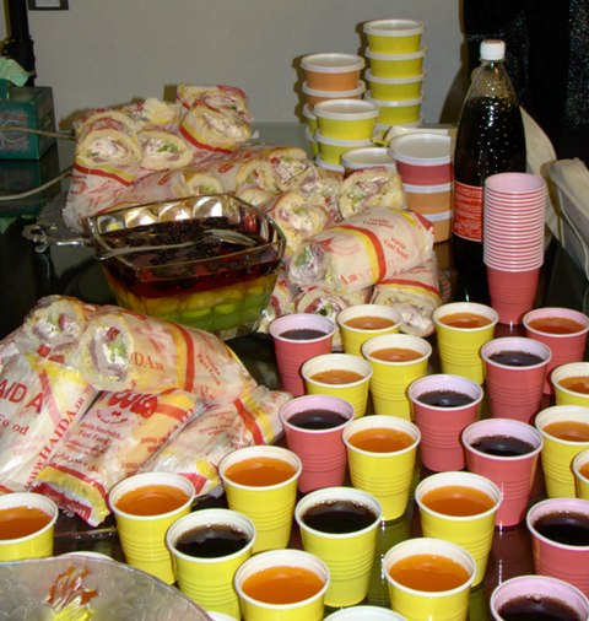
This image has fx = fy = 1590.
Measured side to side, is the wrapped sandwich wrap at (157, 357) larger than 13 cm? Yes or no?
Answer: no
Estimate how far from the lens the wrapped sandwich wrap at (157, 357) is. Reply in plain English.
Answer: The range from the camera to the wrapped sandwich wrap at (157, 357) is 139.7 cm.
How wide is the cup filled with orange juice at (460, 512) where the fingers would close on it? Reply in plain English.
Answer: To fit around the cup filled with orange juice at (460, 512), the fingers should spread 7.1 cm.
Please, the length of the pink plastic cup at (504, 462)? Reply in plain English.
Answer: The true length of the pink plastic cup at (504, 462), not its pixel size, is 9.0 cm.
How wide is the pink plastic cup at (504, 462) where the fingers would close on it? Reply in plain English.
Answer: In reality, the pink plastic cup at (504, 462) is 6.3 cm wide.
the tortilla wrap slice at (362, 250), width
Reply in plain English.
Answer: The tortilla wrap slice at (362, 250) has a width of 7.4 cm.
